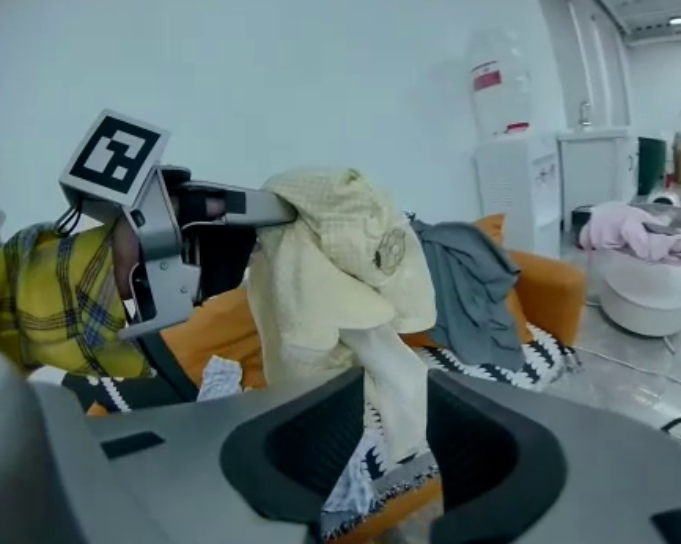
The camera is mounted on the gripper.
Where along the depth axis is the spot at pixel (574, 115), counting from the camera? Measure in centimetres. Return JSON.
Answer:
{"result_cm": 108.7}
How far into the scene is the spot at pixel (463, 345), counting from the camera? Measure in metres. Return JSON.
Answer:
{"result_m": 0.473}
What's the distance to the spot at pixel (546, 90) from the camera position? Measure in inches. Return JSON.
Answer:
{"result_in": 37.1}
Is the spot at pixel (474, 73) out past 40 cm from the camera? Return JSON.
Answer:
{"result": true}
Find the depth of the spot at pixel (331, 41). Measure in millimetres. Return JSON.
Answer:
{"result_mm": 641}
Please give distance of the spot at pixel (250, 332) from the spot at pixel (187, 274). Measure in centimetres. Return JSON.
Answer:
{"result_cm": 47.7}
